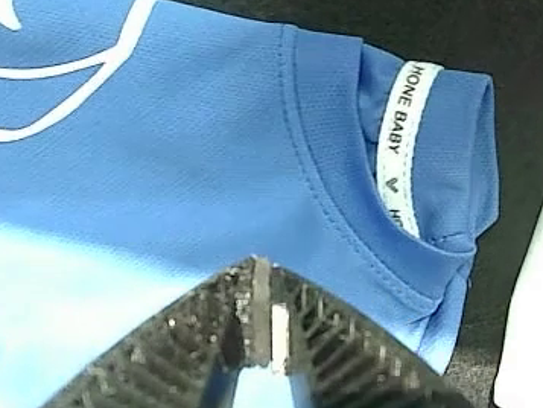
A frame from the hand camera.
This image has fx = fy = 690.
Q1. Calculate the distance from the spot at column 525, row 325 to the spot at column 457, row 194. Give it in centimetres. Round it.
A1. 5 centimeters

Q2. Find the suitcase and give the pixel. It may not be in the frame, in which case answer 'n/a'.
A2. n/a

Q3. Can the camera see the blue shirt right now? Answer yes or no.
A3. Yes

